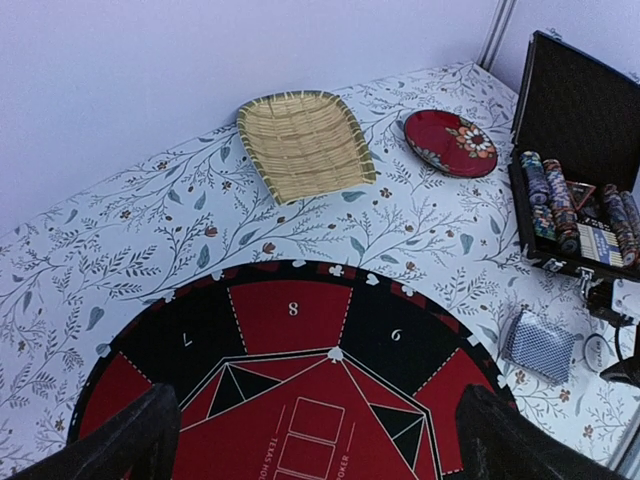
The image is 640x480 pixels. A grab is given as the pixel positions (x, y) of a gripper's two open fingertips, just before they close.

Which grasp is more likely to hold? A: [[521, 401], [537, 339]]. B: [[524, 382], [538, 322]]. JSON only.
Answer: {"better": "B", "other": "finger_hits_object"}

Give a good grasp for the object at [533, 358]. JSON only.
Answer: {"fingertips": [[502, 376], [516, 307]]}

